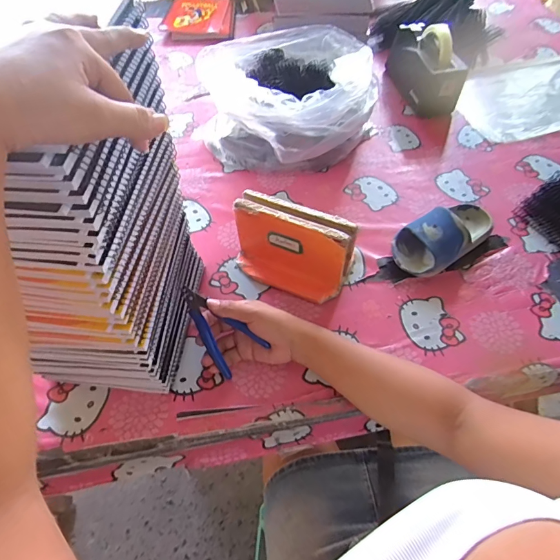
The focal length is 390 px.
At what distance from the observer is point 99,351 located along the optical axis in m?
0.39

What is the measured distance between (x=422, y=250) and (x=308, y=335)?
240 mm

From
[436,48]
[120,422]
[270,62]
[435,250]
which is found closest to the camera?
[120,422]

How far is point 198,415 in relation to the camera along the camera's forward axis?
46.1cm

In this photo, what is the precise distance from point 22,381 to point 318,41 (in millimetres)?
723

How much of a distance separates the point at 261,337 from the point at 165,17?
0.99m

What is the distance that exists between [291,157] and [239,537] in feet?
3.42

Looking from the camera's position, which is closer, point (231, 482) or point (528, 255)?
point (528, 255)

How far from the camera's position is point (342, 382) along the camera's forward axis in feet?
1.47

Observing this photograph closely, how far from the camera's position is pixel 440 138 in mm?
754

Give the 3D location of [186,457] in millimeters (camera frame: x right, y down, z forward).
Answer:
(-114, 218, 479)

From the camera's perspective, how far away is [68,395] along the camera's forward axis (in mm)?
477

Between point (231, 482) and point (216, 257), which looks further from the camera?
point (231, 482)

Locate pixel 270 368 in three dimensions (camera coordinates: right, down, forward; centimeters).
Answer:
(-1.3, 11.1, 49.5)

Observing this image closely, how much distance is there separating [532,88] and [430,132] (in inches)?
12.95

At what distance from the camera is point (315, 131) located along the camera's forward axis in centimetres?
59.1

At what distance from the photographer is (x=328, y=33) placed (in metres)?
0.70

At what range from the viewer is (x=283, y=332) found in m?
0.46

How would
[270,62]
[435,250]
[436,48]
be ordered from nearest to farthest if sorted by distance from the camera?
[435,250], [270,62], [436,48]

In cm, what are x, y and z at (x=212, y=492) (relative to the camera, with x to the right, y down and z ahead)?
(-20.4, 64.4, 118.5)

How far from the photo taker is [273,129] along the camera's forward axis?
57.9cm

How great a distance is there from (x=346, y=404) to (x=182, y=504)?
946 mm

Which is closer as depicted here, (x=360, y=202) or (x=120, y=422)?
(x=120, y=422)
